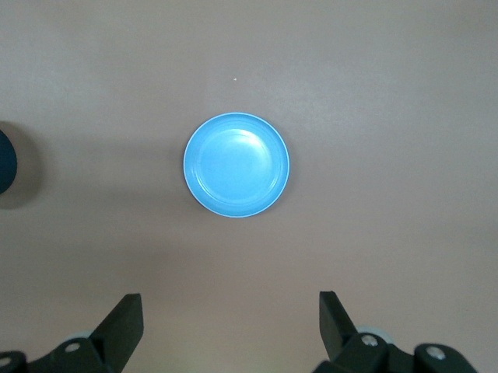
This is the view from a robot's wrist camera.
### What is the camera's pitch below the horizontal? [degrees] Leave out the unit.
78

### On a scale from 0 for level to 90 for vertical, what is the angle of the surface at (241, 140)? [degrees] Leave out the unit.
1

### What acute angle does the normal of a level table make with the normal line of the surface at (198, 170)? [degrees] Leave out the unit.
21

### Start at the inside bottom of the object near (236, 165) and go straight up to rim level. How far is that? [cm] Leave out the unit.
1.3

